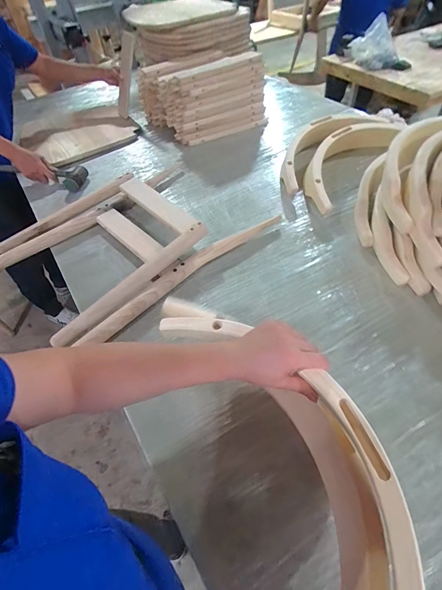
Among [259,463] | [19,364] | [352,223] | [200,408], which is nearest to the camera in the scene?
[19,364]

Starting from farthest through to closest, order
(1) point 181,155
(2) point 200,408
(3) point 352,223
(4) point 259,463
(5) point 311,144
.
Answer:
(1) point 181,155
(5) point 311,144
(3) point 352,223
(2) point 200,408
(4) point 259,463

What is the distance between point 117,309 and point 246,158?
75.9cm

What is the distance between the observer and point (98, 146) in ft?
3.900

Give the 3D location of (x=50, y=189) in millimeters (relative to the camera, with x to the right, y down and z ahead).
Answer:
(-540, -335, 1027)

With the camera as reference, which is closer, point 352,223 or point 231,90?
point 352,223

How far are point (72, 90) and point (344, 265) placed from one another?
1473mm

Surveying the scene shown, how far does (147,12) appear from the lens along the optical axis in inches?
55.94

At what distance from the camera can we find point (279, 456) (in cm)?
51.6

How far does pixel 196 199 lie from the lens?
0.975 metres

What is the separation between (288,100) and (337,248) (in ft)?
3.266

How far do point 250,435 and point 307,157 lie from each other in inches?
35.39

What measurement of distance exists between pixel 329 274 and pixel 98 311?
525 millimetres

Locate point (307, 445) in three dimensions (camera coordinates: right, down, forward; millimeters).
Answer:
(137, 239, 517)

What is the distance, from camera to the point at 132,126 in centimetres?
123.8

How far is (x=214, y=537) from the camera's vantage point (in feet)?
1.505

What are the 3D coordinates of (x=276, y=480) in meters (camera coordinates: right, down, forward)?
(0.085, 0.285, 0.497)

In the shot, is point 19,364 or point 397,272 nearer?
point 19,364

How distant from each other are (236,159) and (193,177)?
7.58 inches

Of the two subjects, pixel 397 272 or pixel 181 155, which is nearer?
pixel 397 272

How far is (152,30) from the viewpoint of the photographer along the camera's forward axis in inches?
52.24

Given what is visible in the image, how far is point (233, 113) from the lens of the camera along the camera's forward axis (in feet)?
3.972

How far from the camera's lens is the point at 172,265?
755 mm
